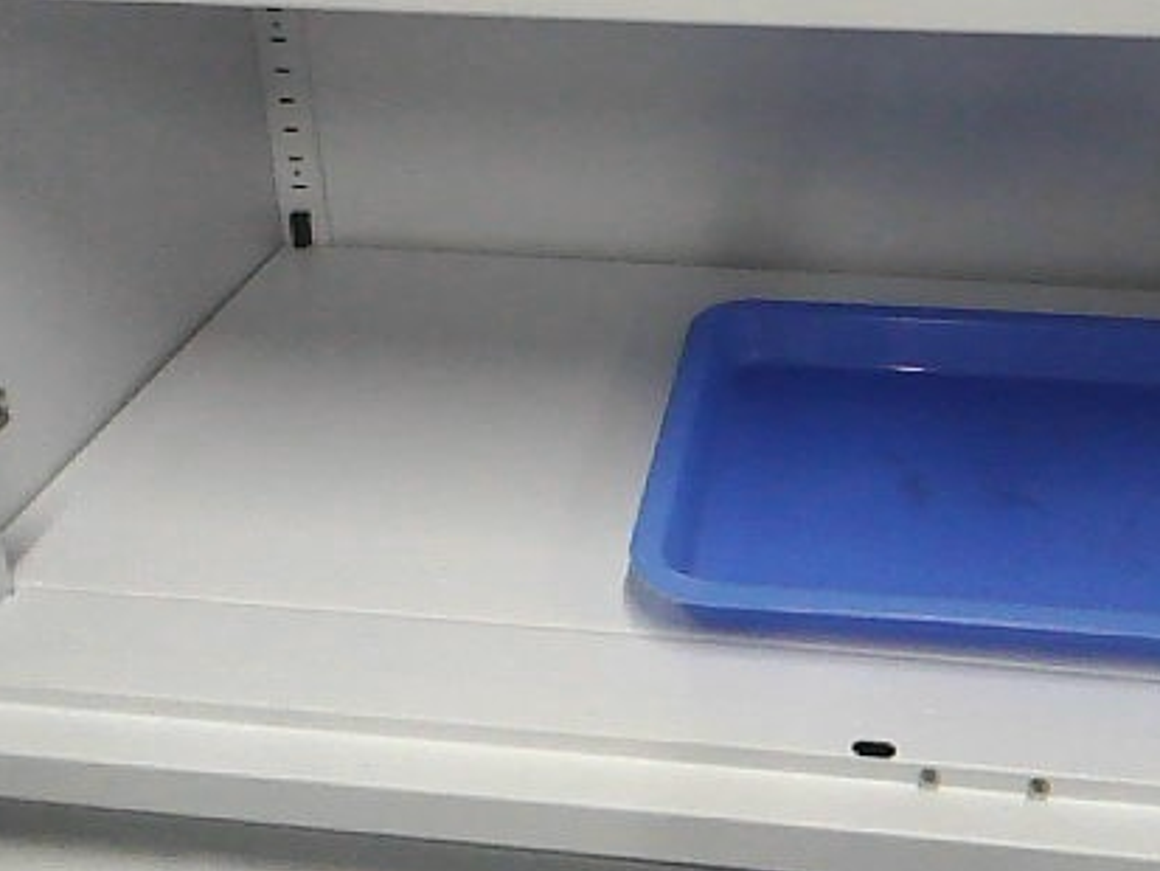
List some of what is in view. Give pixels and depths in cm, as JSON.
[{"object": "blue plastic tray", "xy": [1071, 476], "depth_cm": 67.8}]
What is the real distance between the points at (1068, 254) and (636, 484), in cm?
35.3
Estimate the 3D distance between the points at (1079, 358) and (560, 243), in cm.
35.6
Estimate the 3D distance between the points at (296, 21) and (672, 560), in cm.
48.4
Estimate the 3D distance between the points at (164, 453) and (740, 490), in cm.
29.8
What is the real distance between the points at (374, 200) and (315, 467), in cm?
27.8
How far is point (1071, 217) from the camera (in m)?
0.876
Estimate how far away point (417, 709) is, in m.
0.547
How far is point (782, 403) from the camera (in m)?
0.741
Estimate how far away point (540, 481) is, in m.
0.683
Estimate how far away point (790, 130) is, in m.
0.879
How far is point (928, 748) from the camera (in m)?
0.527
